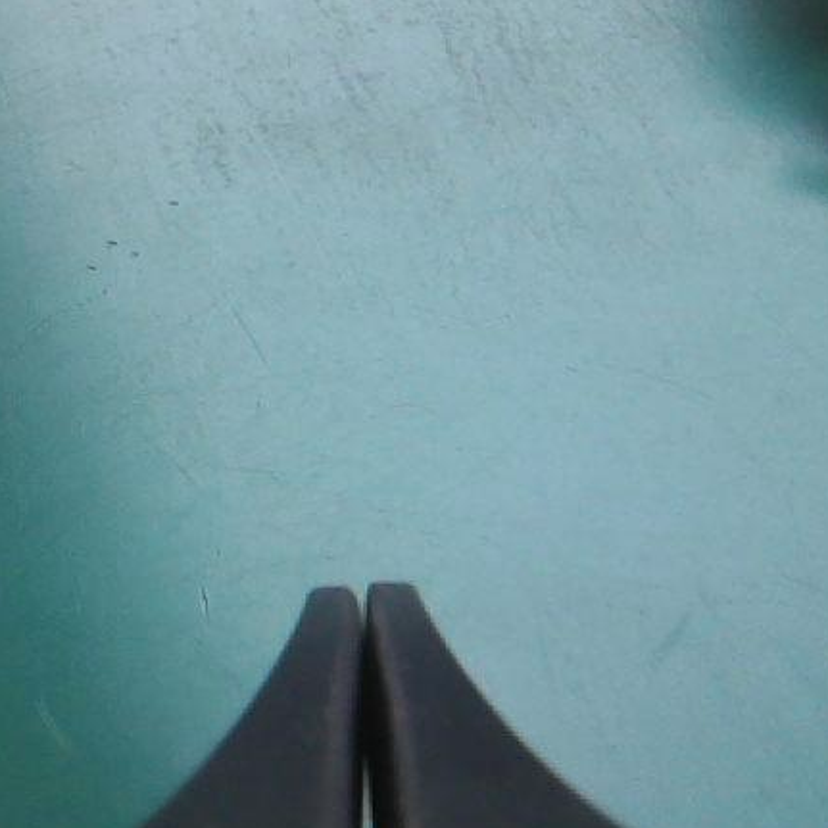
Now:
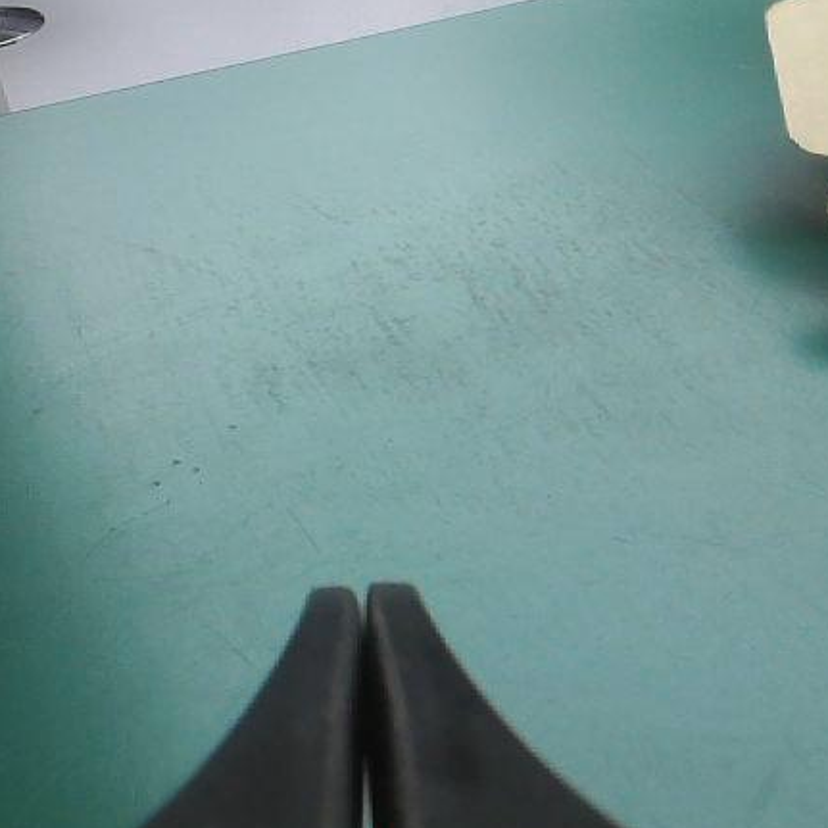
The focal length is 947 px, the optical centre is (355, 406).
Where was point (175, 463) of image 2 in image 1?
[111, 244]
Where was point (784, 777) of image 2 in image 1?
[692, 623]
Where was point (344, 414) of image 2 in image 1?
[298, 196]
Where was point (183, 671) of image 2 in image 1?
[125, 486]
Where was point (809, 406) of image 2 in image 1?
[787, 226]
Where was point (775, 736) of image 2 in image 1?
[690, 584]
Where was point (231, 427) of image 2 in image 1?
[172, 203]
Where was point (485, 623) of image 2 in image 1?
[430, 453]
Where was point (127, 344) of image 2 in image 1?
[50, 80]
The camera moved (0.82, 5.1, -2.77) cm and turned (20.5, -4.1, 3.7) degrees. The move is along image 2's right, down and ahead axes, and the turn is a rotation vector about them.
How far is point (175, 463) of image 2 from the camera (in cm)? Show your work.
In image 1: (111, 244)
Lens distortion: small
Corrected for the turn = (111, 244) rotated by (-20.5, 4.1, -3.7) degrees = (183, 600)
Shift in y = 600 − 463 = 137 px
Pixels from centre = 600 − 406 = 194 px
Depth = (focal length × move down − pixels from centre × move ahead) / shift = (947 × 5.1 − 194 × (-2.77)) / 137 = (4829.7 − (-537.38)) / 137 = 5367.08 / 137 = 39.2 cm
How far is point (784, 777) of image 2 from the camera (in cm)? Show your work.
In image 1: (692, 623)
Lens distortion: small
Corrected for the turn = (692, 623) rotated by (-20.5, 4.1, -3.7) degrees = (864, 1014)
Shift in y = 1014 − 777 = 237 px
Pixels from centre = 1014 − 406 = 608 px
Depth = (focal length × move down − pixels from centre × move ahead) / shift = (947 × 5.1 − 608 × (-2.77)) / 237 = (4829.7 − (-1684.16)) / 237 = 6513.86 / 237 = 27.5 cm
